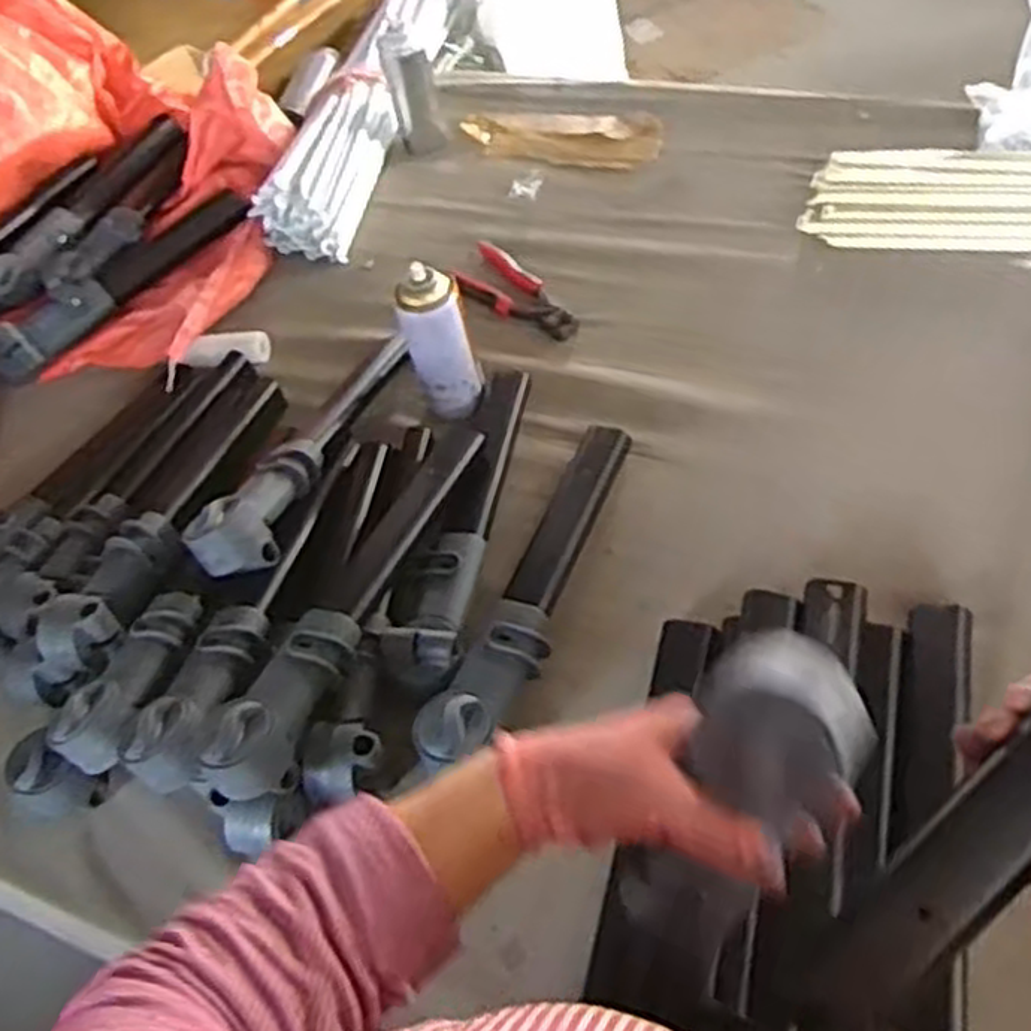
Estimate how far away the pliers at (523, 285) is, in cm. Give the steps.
Edges: (457, 272), (562, 342)
Actual span across the line of sight ≈ 14.7 cm
Span in pixels = √((562 − 457)² + (342 − 272)²) = 126 px
Focal length ≈ 1020 px
Depth = focal length × actual span ÷ span in pixels = 1020 × 14.7 ÷ 126 = 119.0 cm
